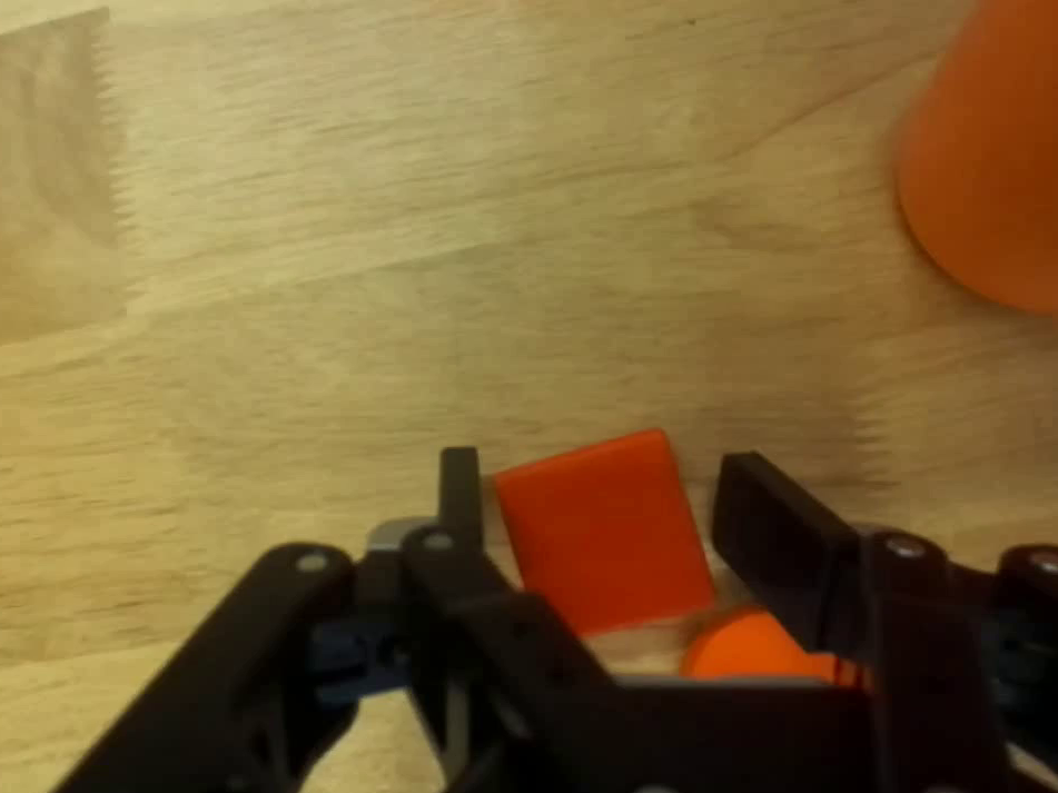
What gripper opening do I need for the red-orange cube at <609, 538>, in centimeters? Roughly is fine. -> ~3cm.
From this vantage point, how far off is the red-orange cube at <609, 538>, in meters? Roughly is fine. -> ~0.14m.
